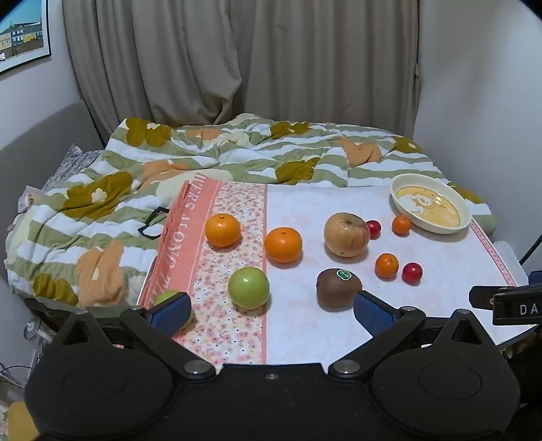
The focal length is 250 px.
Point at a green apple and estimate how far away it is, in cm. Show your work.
Location: (249, 284)
Opposite edges: (248, 266), (248, 309)
Apparent size = 309 - 266 = 43 px
Real size ≈ 5.5 cm
Depth = focal length · real size / apparent size = 250 · 5.5 / 43 = 32.0 cm
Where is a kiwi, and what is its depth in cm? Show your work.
Location: (337, 285)
Opposite edges: (339, 268), (339, 308)
Apparent size = 308 - 268 = 40 px
Real size ≈ 5.3 cm
Depth = focal length · real size / apparent size = 250 · 5.3 / 40 = 33.1 cm
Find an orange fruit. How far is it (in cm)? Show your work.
Location: (283, 244)
Opposite edges: (264, 245), (302, 245)
Apparent size = 302 - 264 = 38 px
Real size ≈ 5.6 cm
Depth = focal length · real size / apparent size = 250 · 5.6 / 38 = 36.8 cm
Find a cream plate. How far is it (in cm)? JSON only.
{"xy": [432, 204], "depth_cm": 48.6}
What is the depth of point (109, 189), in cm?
86.4
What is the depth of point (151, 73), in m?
1.115
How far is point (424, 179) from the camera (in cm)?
52.4
